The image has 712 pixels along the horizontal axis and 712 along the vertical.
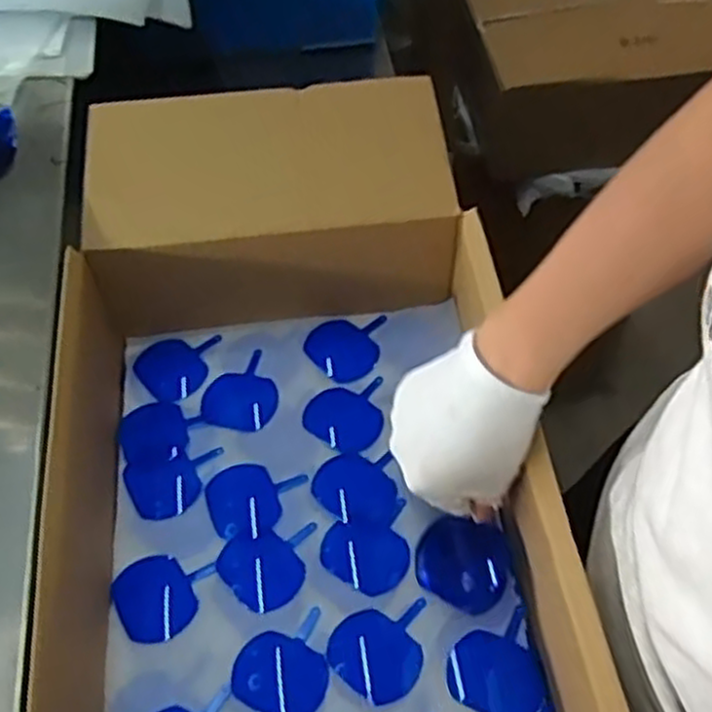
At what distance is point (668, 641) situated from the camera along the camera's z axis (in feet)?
1.062

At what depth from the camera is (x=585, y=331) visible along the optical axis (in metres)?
0.406

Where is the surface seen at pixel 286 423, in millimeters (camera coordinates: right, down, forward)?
(-52, 51, 572)

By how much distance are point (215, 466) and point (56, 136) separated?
275 mm

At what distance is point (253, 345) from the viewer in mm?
624

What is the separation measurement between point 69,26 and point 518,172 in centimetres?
60.2

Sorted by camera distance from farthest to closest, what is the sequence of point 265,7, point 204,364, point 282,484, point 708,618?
1. point 265,7
2. point 204,364
3. point 282,484
4. point 708,618

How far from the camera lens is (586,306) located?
401mm

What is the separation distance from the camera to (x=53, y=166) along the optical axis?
57.2 cm

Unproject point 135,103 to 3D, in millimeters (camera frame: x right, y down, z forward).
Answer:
(-178, -203, 633)

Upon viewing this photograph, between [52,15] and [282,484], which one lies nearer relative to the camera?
[282,484]

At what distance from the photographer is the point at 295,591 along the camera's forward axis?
496 millimetres

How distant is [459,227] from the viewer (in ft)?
1.850

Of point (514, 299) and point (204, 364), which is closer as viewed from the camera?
point (514, 299)

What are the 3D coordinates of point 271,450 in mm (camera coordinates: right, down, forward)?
(-62, 70, 555)

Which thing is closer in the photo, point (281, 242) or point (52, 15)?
point (281, 242)

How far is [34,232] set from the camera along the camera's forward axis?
0.554 meters

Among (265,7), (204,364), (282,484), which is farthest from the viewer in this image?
(265,7)

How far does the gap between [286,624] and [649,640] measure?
8.89 inches

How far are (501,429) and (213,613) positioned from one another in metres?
0.227

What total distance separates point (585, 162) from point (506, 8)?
0.223 meters

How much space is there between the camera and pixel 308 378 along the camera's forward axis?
1.954ft

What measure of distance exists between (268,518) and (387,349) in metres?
0.169
